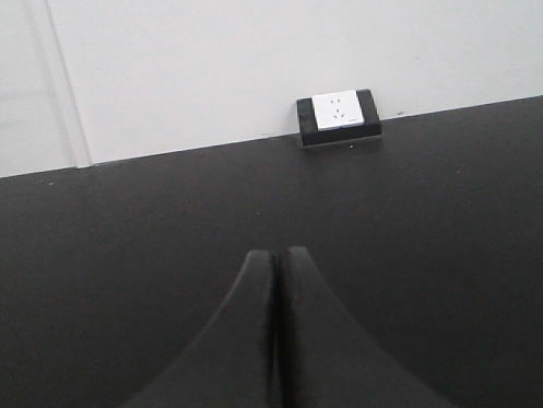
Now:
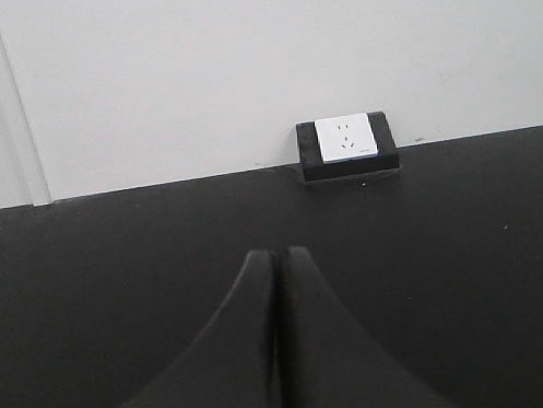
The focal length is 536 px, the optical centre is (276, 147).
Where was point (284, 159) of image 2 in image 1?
[286, 129]
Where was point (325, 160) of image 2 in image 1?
[319, 128]
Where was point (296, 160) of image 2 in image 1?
[296, 130]
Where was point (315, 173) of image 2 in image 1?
[311, 139]
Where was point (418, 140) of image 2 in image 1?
[400, 114]
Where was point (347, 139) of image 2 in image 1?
[339, 111]
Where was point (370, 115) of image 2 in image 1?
[359, 92]
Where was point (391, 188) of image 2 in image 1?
[373, 149]
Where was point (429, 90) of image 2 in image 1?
[408, 71]
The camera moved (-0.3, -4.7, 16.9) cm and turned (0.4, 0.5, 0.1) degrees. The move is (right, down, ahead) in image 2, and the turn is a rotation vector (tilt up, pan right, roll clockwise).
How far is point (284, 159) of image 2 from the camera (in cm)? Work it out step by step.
Match in image 1: (286, 129)
Lens distortion: small
Without the rotation = (286, 129) rotated by (-0.4, -0.5, -0.1) degrees = (281, 133)
Shift in y = 133 − 159 = -26 px
Pixels from centre = 133 − 147 = -14 px
Depth = (focal length × move down − pixels from centre × move ahead) / shift = (536 × (-4.7) − (-14) × 16.9) / (-26) = (-2519.2 − (-236.6)) / (-26) = -2282.6 / (-26) = 87.8 cm
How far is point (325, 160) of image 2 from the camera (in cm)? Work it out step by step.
Match in image 1: (319, 128)
Lens distortion: small
Without the rotation = (319, 128) rotated by (-0.4, -0.5, -0.1) degrees = (314, 132)
Shift in y = 132 − 160 = -28 px
Pixels from centre = 132 − 147 = -15 px
Depth = (focal length × move down − pixels from centre × move ahead) / shift = (536 × (-4.7) − (-15) × 16.9) / (-28) = (-2519.2 − (-253.5)) / (-28) = -2265.7 / (-28) = 80.9 cm
